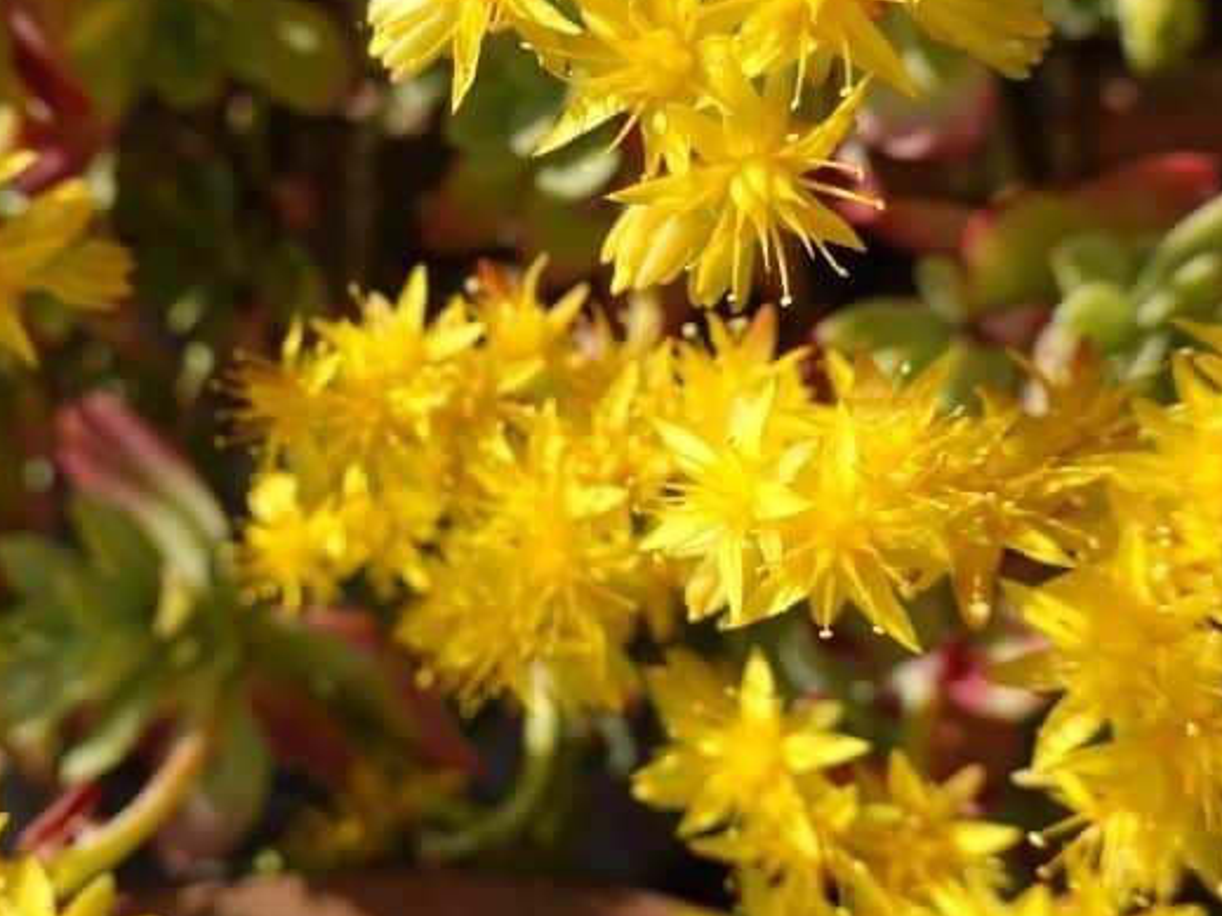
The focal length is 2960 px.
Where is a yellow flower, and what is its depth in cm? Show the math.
Pixel: (533, 575)
Edge pixels: (521, 698), (552, 408)
Size in the image = √((552 − 521)² + (698 − 408)²) = 292 px
Real size ≈ 1.8 cm
Distance from the camera = focal length × real size ÷ size in the image = 2960 × 1.8 ÷ 292 = 18.2 cm
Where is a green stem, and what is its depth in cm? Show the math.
Pixel: (521, 787)
Edge pixels: (460, 860), (561, 712)
Size in the image = √((561 − 460)² + (860 − 712)²) = 179 px
Real size ≈ 1.4 cm
Distance from the camera = focal length × real size ÷ size in the image = 2960 × 1.4 ÷ 179 = 23.2 cm
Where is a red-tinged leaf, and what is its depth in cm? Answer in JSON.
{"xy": [43, 57], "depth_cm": 21.0}
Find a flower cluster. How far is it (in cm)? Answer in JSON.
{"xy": [886, 907], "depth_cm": 18.3}
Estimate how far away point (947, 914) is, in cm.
18.6
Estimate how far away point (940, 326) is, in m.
0.201
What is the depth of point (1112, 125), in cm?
24.2
